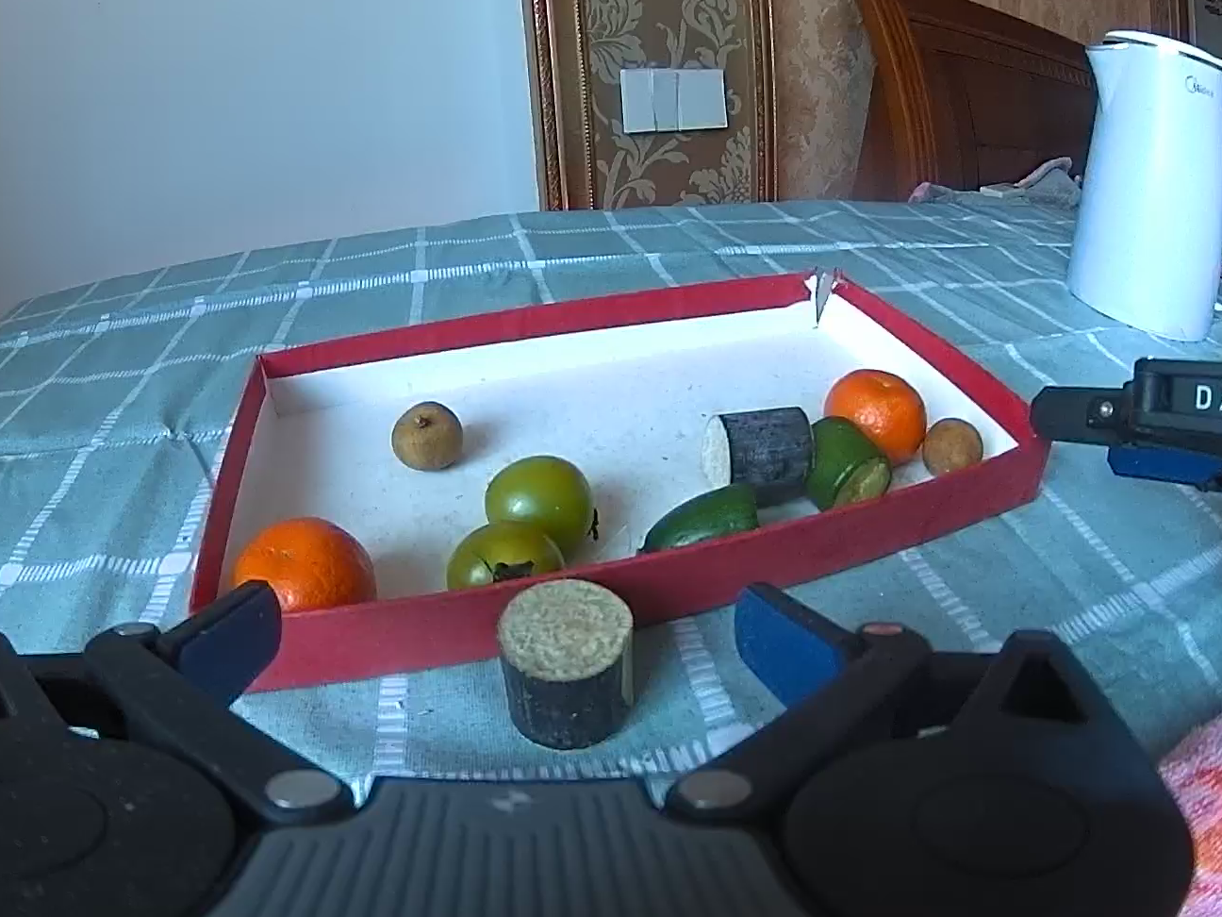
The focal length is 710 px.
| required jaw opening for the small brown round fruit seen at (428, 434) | 2.8 centimetres |
